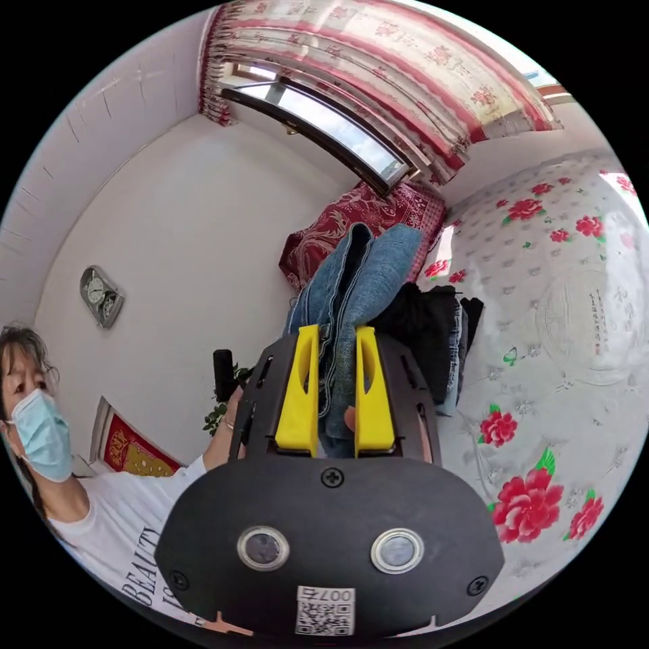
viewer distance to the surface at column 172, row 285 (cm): 101
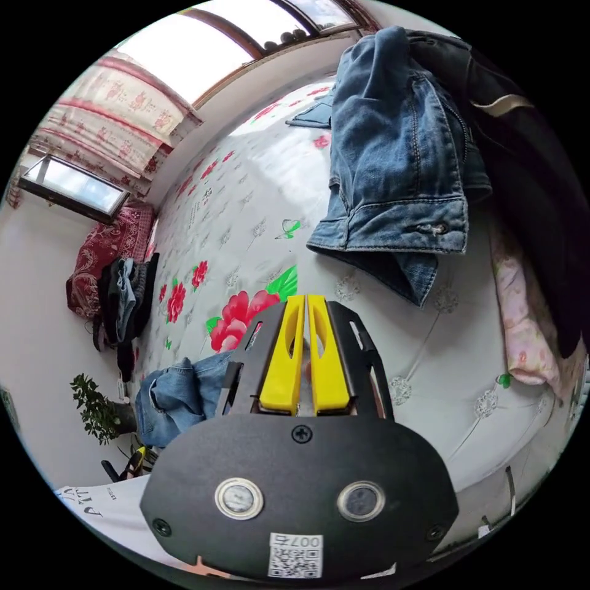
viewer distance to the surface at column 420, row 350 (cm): 17
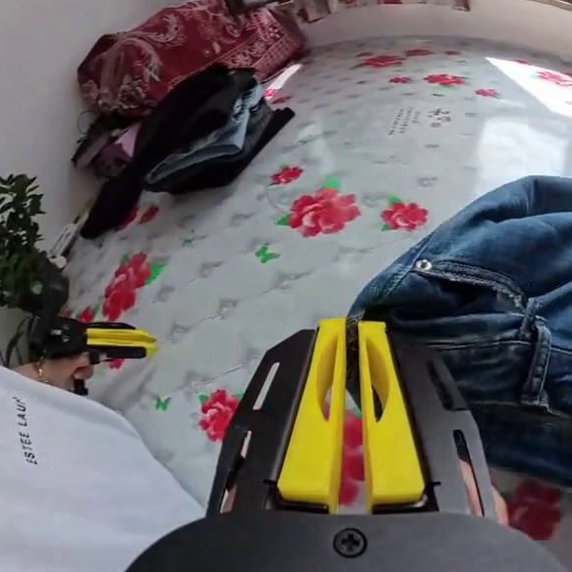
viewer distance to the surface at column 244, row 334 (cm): 48
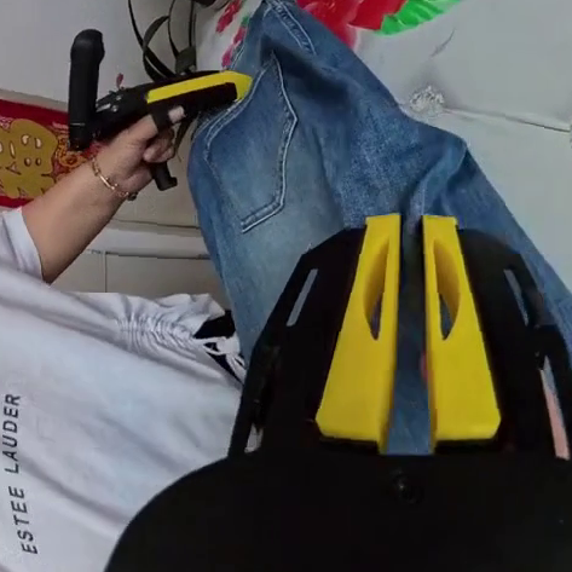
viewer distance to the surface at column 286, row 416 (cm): 7
